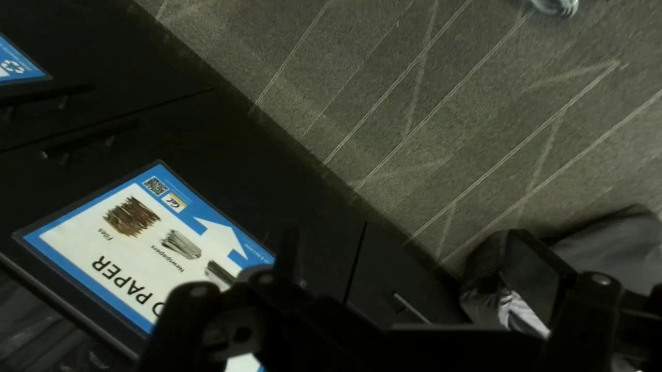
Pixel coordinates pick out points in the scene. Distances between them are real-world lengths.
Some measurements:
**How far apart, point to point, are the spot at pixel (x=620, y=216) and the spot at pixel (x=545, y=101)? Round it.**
Just about 33 centimeters.

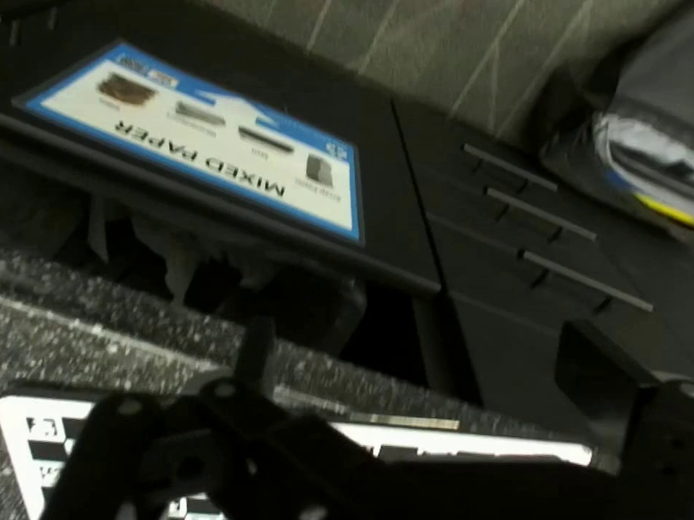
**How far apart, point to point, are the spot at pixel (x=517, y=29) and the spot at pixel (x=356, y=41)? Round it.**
Just about 30 centimeters.

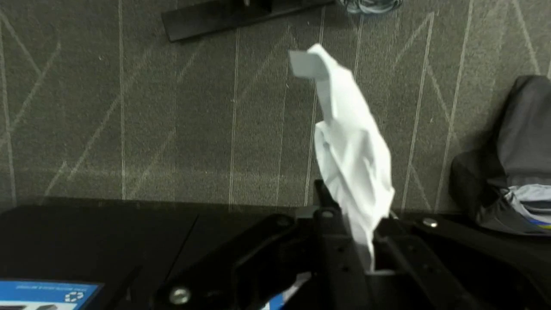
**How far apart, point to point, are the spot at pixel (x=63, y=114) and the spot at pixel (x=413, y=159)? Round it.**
Just about 103 centimeters.

